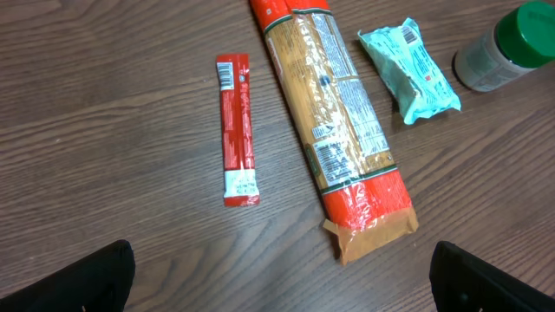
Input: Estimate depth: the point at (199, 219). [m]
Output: 0.262
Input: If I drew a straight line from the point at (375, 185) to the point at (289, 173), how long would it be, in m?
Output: 0.085
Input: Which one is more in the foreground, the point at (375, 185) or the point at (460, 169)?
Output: point at (375, 185)
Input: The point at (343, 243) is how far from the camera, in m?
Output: 0.261
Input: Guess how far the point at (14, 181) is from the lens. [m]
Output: 0.241
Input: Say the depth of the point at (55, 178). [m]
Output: 0.247
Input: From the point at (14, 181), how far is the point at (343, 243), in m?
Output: 0.296
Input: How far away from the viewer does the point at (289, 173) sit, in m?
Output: 0.288
